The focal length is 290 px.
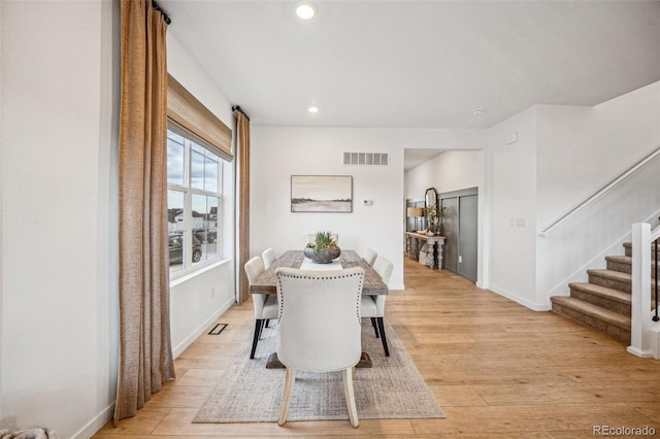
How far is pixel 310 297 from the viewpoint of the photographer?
1.58 m

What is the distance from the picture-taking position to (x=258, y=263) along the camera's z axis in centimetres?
269

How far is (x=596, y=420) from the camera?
1750 millimetres

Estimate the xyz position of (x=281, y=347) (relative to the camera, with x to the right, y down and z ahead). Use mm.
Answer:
(-286, 749, 1681)

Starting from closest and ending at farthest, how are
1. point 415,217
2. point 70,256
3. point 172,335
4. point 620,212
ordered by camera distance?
1. point 70,256
2. point 172,335
3. point 620,212
4. point 415,217

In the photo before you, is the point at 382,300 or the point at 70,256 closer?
the point at 70,256

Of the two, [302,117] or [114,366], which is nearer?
[114,366]

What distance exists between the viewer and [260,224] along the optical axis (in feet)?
15.6

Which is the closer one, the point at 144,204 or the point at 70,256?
the point at 70,256

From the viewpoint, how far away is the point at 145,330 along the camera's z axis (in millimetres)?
1825

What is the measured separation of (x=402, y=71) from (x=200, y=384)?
3.27m

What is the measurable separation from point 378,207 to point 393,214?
0.27 meters

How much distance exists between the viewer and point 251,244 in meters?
4.70

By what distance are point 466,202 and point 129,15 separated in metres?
5.60

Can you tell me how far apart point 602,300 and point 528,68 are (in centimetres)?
272

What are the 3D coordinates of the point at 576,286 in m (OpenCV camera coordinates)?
(3.12, 0.85, 3.64)

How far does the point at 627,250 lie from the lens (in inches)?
146

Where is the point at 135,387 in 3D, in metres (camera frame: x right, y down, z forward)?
(-1.18, 1.02, 1.75)

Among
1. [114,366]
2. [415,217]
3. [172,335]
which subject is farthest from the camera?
[415,217]

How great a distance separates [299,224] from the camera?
15.6 feet

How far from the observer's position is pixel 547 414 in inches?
70.9

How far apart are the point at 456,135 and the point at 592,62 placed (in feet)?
7.17

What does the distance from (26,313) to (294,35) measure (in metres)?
2.41
